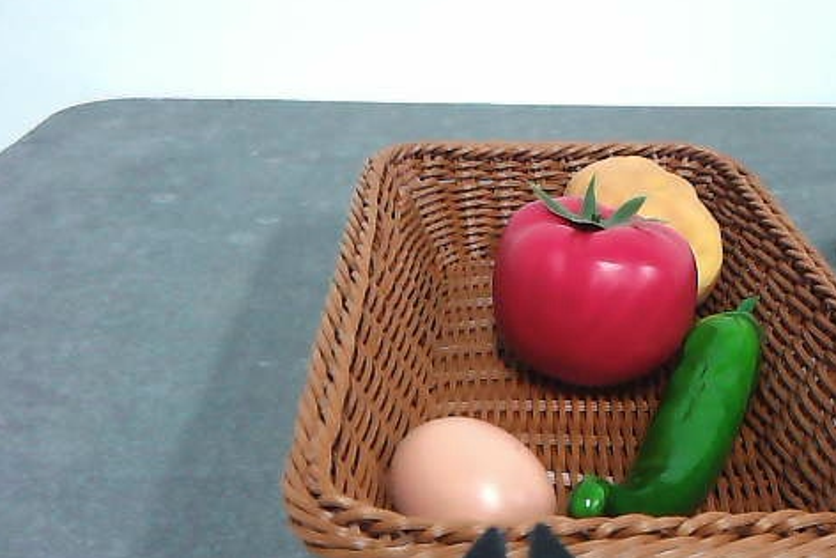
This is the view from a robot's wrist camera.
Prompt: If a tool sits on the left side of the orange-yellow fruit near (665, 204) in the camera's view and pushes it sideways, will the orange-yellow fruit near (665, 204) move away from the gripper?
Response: Yes.

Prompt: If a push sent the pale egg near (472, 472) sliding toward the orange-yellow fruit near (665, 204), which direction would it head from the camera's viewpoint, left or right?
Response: Right.

